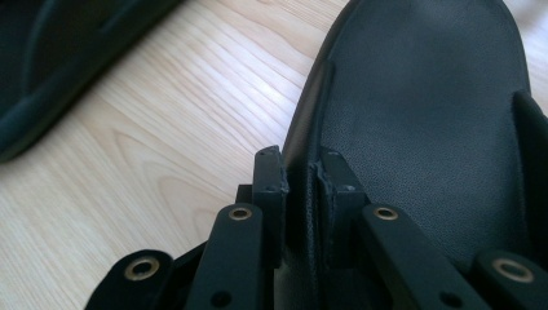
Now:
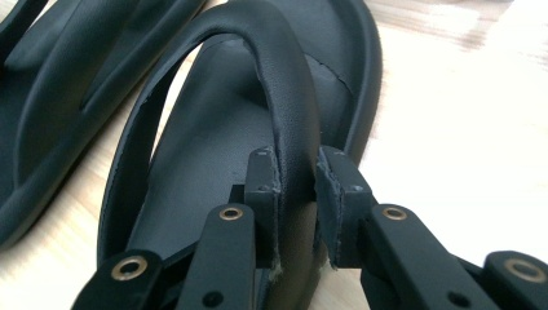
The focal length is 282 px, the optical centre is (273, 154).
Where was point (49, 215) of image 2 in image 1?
[52, 135]
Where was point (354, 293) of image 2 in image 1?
hidden
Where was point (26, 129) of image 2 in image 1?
[41, 36]
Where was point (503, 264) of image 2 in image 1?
on the gripper
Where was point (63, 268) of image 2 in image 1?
[61, 188]
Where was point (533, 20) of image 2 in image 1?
out of view
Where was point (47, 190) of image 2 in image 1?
[53, 107]
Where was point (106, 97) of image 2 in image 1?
[128, 21]
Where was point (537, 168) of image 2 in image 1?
out of view
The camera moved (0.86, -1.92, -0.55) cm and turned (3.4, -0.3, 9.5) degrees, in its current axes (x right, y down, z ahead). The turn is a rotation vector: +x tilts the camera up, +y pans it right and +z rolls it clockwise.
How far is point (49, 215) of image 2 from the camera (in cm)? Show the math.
Same point in image 1: (52, 135)
Lens distortion: small
Without the rotation = (52, 135) rotated by (-3.4, 0.3, -9.5) degrees = (55, 188)
Parallax in y = 188 − 215 = -27 px
Pixels from centre = 188 − 154 = 34 px
Depth = (focal length × move down − pixels from centre × move ahead) / parallax = (282 × (-1.92) − 34 × (-0.55)) / (-27) = (-541.44 − (-18.7)) / (-27) = -522.74 / (-27) = 19.4 cm
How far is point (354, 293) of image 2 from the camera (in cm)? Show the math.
Same point in image 1: hidden, so can't triangulate
Depth ≈ 13.4 cm
